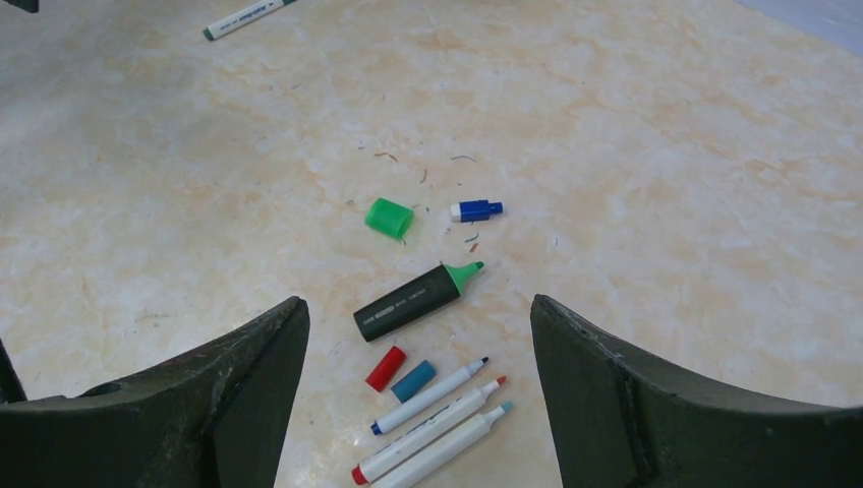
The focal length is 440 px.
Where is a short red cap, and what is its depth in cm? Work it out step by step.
Pixel: (386, 368)
Edge pixels: (372, 388), (401, 349)
Apparent size = √((401 − 372)² + (388 − 349)²) = 49 px
Actual size ≈ 3.1 cm
Distance = focal length × actual size ÷ apparent size = 440 × 3.1 ÷ 49 = 27.8 cm
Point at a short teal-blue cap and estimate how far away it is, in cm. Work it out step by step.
Pixel: (413, 380)
Edge pixels: (396, 397), (431, 366)
Apparent size = √((431 − 396)² + (397 − 366)²) = 47 px
Actual size ≈ 3.0 cm
Distance = focal length × actual size ÷ apparent size = 440 × 3.0 ÷ 47 = 28.1 cm
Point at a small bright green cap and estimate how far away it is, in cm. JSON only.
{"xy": [390, 218], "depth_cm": 33.9}
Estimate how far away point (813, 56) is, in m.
0.408
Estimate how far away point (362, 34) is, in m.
0.461
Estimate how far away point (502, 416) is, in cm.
28.1
